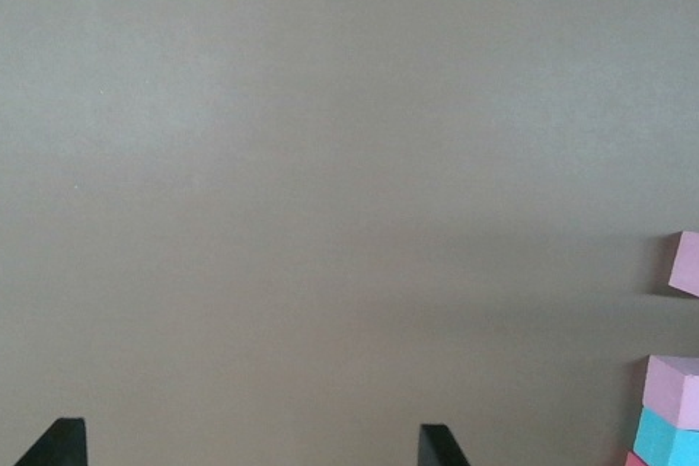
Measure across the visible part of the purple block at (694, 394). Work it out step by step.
Real span ≈ 7.9 cm
Opposite edges: (691, 428), (698, 358)
Span in the image = √((698 - 691)² + (428 - 358)²) = 70 px
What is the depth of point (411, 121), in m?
0.604
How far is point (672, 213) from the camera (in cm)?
61.0
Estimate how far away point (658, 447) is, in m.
0.611
